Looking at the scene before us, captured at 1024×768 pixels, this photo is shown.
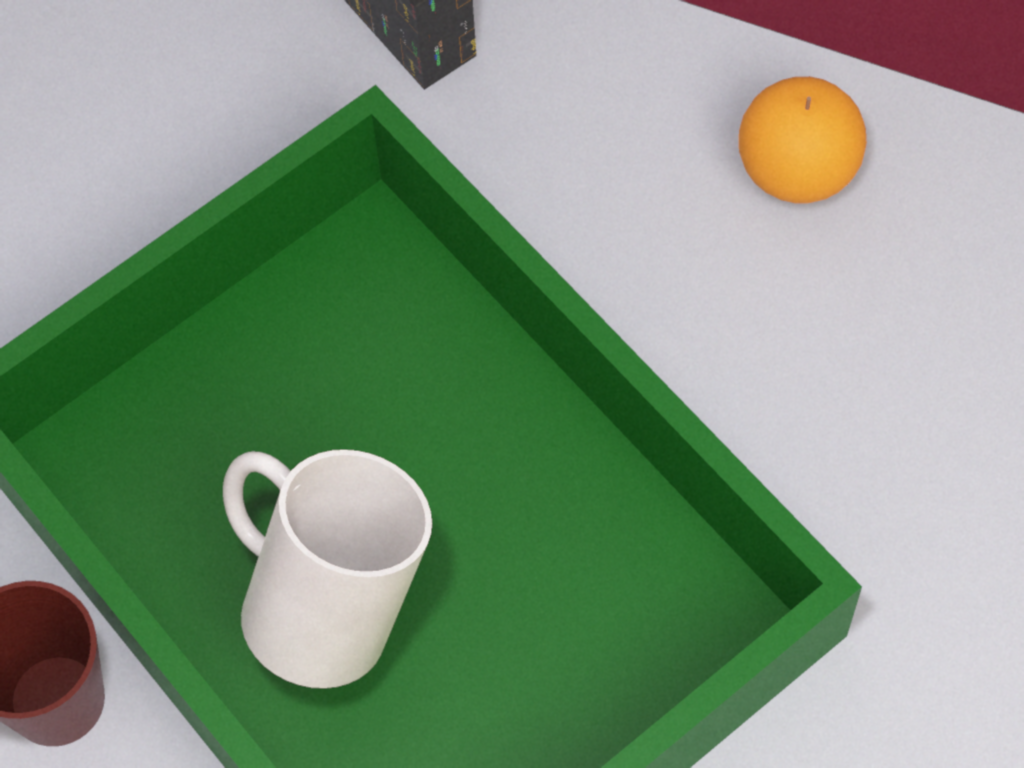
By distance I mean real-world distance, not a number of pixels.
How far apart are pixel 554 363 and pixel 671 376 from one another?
67 millimetres

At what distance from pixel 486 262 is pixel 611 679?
9.71 inches

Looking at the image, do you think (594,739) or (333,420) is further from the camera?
(333,420)

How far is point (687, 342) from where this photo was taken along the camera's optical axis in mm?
1332

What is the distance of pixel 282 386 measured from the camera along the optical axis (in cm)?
132.3

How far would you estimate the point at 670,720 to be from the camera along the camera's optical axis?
3.796 ft

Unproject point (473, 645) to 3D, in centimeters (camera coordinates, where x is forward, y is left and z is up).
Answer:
(125.3, 2.1, -14.1)

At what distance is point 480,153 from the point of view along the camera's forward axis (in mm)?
1391

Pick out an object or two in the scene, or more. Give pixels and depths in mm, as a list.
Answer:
- mug (345, 529): 1189 mm

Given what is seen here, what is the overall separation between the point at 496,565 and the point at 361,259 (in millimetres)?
208

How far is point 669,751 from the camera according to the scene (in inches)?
45.60

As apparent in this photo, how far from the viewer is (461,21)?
137.8 centimetres

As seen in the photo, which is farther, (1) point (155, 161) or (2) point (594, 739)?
(1) point (155, 161)

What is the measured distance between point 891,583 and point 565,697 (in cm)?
18.9

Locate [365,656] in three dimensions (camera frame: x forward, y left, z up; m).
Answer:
(1.164, 0.073, -0.136)

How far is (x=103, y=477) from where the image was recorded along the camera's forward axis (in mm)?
1302

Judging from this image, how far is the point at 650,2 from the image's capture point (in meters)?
1.435
